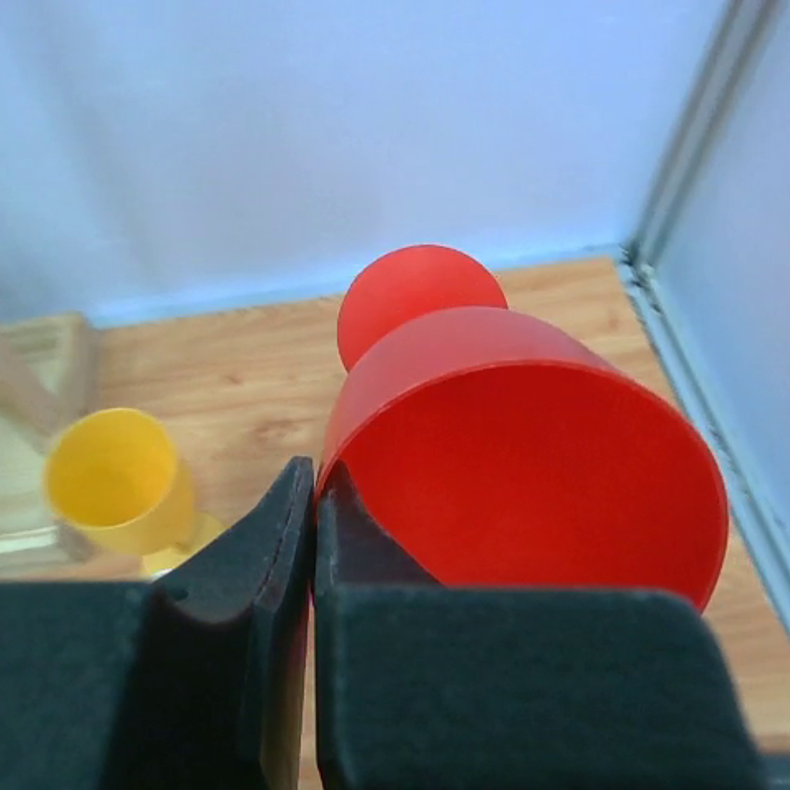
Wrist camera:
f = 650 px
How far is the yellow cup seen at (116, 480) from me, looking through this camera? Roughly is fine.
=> 0.45 metres
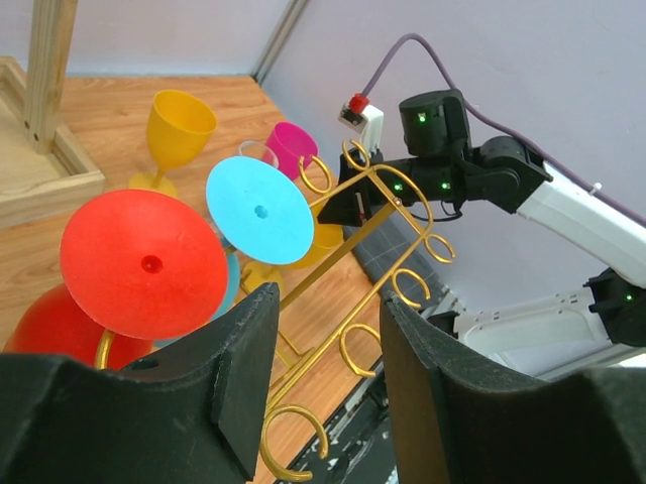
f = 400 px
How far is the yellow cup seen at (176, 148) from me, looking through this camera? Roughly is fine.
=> 0.53 metres
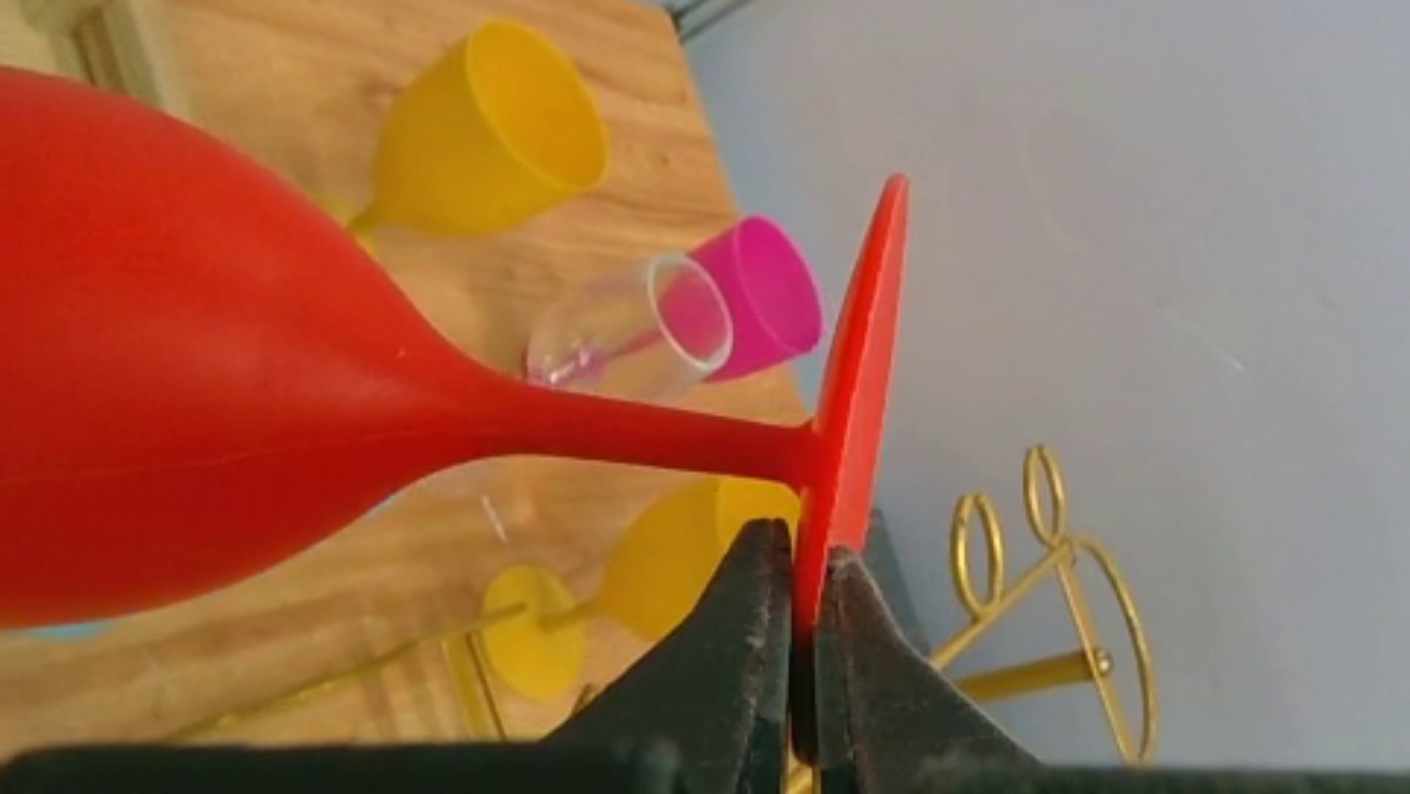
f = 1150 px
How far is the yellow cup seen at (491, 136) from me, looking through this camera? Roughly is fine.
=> 0.48 metres
